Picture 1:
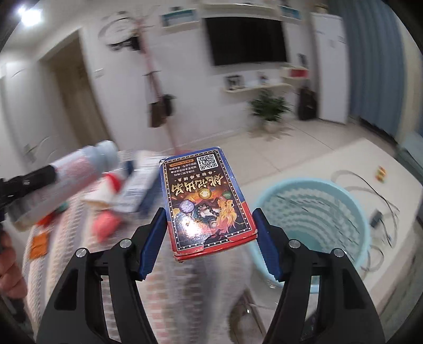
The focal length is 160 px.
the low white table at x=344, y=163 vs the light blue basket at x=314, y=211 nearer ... The light blue basket
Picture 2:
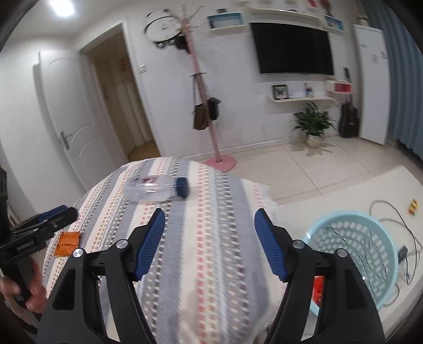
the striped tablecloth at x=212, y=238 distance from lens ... 0.24 metres
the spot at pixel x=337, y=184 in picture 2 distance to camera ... 1.15 metres
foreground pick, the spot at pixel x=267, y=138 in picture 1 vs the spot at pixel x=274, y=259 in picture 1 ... The spot at pixel x=274, y=259 in picture 1
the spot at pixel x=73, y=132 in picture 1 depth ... 1.79 metres
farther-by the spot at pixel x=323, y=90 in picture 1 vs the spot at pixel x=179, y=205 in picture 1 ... 1.58 metres
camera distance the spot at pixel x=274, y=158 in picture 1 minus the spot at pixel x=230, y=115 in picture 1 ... -0.39 metres
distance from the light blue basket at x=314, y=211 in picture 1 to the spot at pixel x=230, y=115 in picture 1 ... 1.73 metres
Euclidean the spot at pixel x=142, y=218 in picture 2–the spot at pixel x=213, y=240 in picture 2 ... 0.16 metres
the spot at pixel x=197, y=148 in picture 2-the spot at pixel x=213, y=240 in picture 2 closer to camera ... The spot at pixel x=213, y=240 in picture 2
